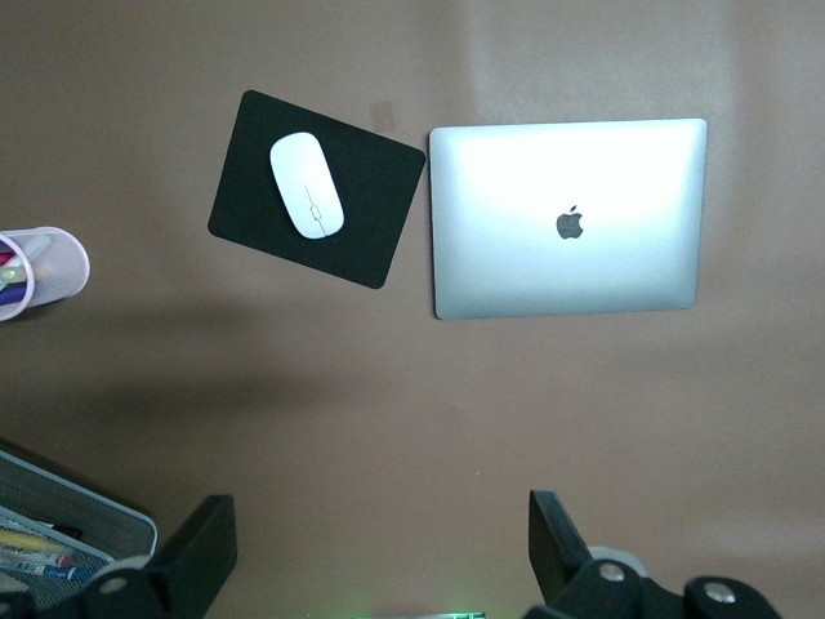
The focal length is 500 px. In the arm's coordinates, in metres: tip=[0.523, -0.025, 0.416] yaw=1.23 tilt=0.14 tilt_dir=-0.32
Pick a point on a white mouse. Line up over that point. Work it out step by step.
White mouse: pixel (297, 155)
Where the gripper would land: (406, 288)
Error right in the picture ≈ -0.111 m
Error up in the picture ≈ 0.146 m
Picture right, in the arm's axes = (cos(yaw), sin(yaw)) = (cos(1.23), sin(1.23)) = (0.334, 0.942)
Picture up, in the arm's axes = (-sin(yaw), cos(yaw)) = (-0.942, 0.334)
Move = error right · picture right + error up · picture up = -0.111 · (0.334, 0.942) + 0.146 · (-0.942, 0.334) = (-0.175, -0.056) m
Goal = tip + move = (0.523, -0.025) + (-0.175, -0.056) = (0.348, -0.081) m
Length of the move = √((-0.175)² + (-0.056)²) = 0.184 m
Lined up already (within 0.02 m)? 0.184 ≥ 0.02, so no
